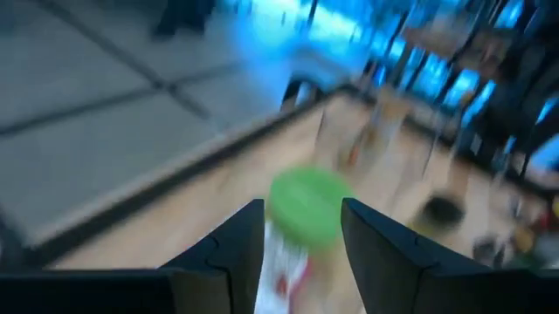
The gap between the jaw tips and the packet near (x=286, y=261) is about 20 cm.
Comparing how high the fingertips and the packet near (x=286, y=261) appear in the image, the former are higher.
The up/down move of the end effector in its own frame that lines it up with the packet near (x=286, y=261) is 14 cm down.
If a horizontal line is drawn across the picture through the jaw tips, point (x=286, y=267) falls below it.
